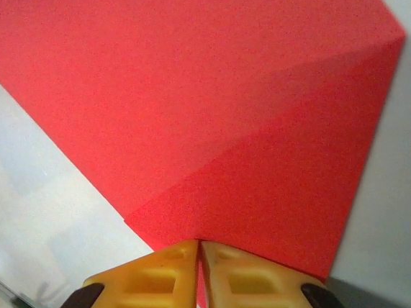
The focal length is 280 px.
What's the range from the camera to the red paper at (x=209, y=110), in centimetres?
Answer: Approx. 7 cm
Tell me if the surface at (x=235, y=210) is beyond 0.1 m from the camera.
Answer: Nope
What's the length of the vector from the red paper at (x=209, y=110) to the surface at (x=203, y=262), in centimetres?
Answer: Approx. 5 cm
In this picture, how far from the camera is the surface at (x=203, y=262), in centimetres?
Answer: Approx. 8 cm
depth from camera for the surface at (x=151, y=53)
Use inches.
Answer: Approx. 3 in
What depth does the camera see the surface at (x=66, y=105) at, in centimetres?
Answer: Approx. 10 cm
